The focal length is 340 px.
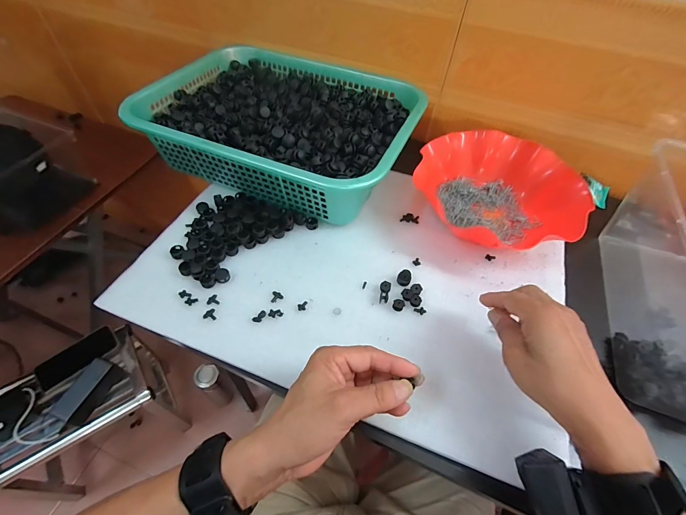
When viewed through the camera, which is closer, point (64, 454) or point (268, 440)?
point (268, 440)

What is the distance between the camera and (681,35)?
0.409 metres

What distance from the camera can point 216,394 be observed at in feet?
3.010

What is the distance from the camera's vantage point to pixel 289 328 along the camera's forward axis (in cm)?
38.6

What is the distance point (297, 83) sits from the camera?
1.912ft

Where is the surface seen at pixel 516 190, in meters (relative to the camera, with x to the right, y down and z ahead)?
(0.270, -0.105, 0.528)

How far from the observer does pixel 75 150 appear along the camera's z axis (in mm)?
812

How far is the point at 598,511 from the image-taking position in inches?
9.66

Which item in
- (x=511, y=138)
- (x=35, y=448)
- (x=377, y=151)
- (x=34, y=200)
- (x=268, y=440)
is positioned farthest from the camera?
(x=34, y=200)

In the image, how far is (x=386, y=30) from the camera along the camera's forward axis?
1.736 feet

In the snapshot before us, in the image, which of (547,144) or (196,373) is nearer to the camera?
(547,144)

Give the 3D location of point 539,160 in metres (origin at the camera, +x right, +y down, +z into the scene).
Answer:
(0.297, -0.146, 0.513)

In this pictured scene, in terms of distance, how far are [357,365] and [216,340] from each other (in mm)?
173

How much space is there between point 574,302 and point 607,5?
0.383 metres

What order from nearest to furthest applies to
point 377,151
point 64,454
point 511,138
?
point 377,151 < point 511,138 < point 64,454

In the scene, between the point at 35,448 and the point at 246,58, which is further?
the point at 35,448

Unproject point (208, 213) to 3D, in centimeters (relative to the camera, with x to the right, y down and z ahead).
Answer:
(-18.8, -6.2, 47.6)

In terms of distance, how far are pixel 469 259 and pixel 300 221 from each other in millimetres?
237

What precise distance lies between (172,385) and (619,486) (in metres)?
1.100

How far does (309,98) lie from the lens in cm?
55.4

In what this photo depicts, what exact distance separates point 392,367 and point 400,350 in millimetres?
92

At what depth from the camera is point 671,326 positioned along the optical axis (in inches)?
16.15

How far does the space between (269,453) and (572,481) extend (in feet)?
0.745
